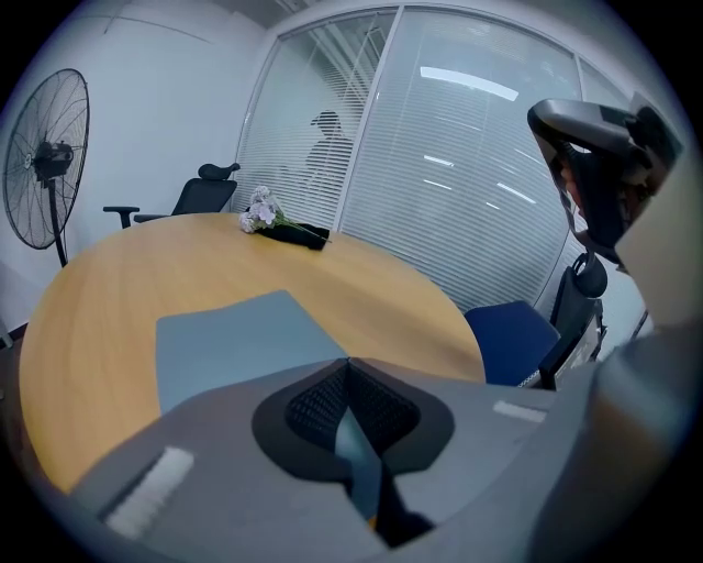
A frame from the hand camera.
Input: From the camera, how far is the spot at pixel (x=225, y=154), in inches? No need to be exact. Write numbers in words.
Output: Thirty-nine inches
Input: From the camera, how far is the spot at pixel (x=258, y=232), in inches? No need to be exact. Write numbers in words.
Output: Nineteen inches
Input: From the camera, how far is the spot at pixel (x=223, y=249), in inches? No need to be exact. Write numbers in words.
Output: Twelve inches
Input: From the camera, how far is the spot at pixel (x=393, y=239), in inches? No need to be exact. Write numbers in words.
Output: Thirty inches
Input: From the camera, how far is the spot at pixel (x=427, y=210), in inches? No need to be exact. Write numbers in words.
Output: Twenty-six inches
